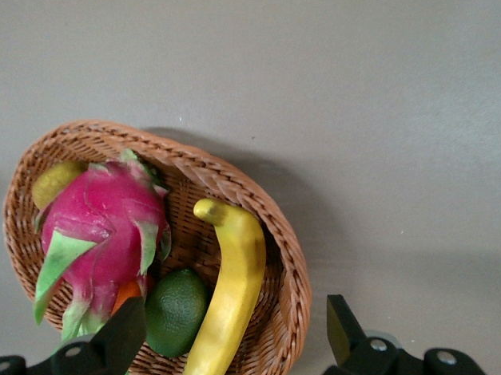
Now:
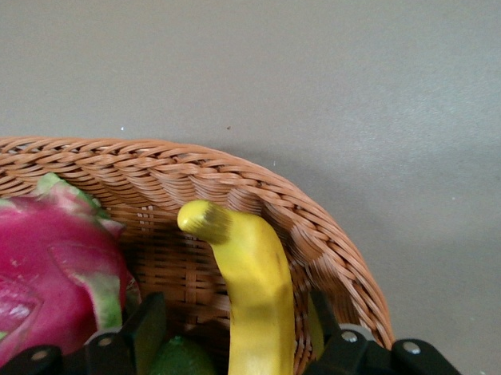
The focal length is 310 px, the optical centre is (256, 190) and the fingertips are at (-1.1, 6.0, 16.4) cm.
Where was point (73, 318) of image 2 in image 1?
[129, 244]
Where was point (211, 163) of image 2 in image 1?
[226, 173]
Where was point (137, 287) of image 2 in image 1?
[170, 231]
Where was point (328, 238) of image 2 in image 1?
[285, 241]
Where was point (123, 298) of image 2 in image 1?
[159, 237]
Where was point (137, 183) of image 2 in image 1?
[180, 168]
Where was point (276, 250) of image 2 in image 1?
[256, 236]
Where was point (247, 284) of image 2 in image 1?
[231, 253]
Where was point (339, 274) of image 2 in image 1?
[286, 264]
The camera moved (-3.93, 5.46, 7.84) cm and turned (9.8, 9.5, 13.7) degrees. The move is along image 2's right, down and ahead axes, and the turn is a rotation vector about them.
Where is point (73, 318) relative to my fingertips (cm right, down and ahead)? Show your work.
Same point in image 1: (129, 244)
Lens distortion: small
With the camera's turn undone = (129, 244) rotated by (-9.8, -9.5, -13.7) degrees = (81, 348)
Parallax in y = 348 - 318 = 30 px
Pixels from centre = 348 - 190 = 158 px
Depth = (focal length * move down - pixels from centre * move ahead) / parallax = (310 * 5.46 - 158 * 7.84) / 30 = (1692.6 - 1238.72) / 30 = 453.88 / 30 = 15.1 cm
Right of the camera: about -9.1 cm
Down from the camera: about 6.3 cm
Offset = (right, down, depth) - fingertips = (-9.1, 6.3, 15.1) - (-1.1, 6.0, 16.4) = (-8.0, 0.3, -1.3) cm
Between the fingers? no
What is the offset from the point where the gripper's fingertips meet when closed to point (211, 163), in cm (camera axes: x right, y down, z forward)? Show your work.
Same point in image 1: (226, 173)
Lens distortion: small
With the camera's turn undone = (226, 173) rotated by (-9.8, -9.5, -13.7) degrees = (176, 240)
Parallax in y = 240 - 163 = 77 px
Pixels from centre = 240 - 190 = 50 px
Depth = (focal length * move down - pixels from centre * move ahead) / parallax = (310 * 5.46 - 50 * 7.84) / 77 = (1692.6 - 392) / 77 = 1300.6 / 77 = 16.9 cm
Right of the camera = (x - centre x) * depth / focal length = (211 - 256) * 16.9 / 310 = -2.5 cm
Down from the camera = (y - centre y) * depth / focal length = (163 - 190) * 16.9 / 310 = -1.5 cm
Offset = (right, down, depth) - fingertips = (-2.5, -1.5, 16.9) - (-1.1, 6.0, 16.4) = (-1.4, -7.5, 0.5) cm
Between the fingers? no
